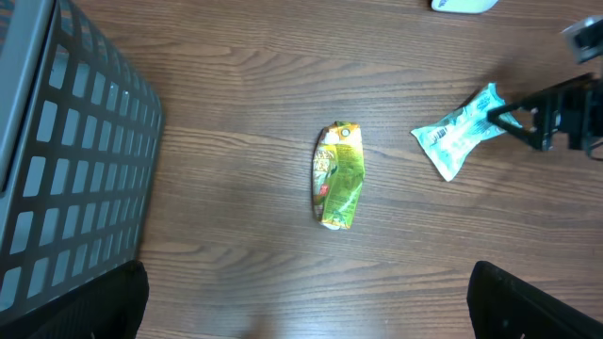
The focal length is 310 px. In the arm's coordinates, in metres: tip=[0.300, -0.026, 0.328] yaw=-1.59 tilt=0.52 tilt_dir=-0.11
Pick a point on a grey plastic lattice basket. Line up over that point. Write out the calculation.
Grey plastic lattice basket: pixel (82, 119)
Spot straight below the gripper: (288, 209)
Offset right in the picture ≈ -0.160 m
Offset up in the picture ≈ 0.080 m
Picture right, in the arm's axes = (cos(yaw), sin(yaw)) = (cos(-1.59), sin(-1.59)) = (-0.019, -1.000)
Picture up, in the arm's axes = (-sin(yaw), cos(yaw)) = (1.000, -0.019)
Move = offset right × picture right + offset up × picture up = -0.160 × (-0.019, -1.000) + 0.080 × (1.000, -0.019) = (0.083, 0.158) m
Target = tip + move = (0.300, -0.026) + (0.083, 0.158) = (0.383, 0.132) m
Length of the move = √(0.083² + 0.158²) = 0.178 m
Already lined up (within 0.02 m)? 0.178 ≥ 0.02, so no
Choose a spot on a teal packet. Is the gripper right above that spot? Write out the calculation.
Teal packet: pixel (448, 137)
Spot straight below the gripper: (288, 209)
Offset right in the picture ≈ 0.222 m
Offset up in the picture ≈ 0.102 m
Picture right, in the arm's axes = (cos(yaw), sin(yaw)) = (cos(-1.59), sin(-1.59)) = (-0.019, -1.000)
Picture up, in the arm's axes = (-sin(yaw), cos(yaw)) = (1.000, -0.019)
Move = offset right × picture right + offset up × picture up = 0.222 × (-0.019, -1.000) + 0.102 × (1.000, -0.019) = (0.098, -0.224) m
Target = tip + move = (0.300, -0.026) + (0.098, -0.224) = (0.398, -0.250) m
Length of the move = √(0.098² + (-0.224)²) = 0.244 m
Lined up (within 0.02 m)? 0.244 ≥ 0.02, so no
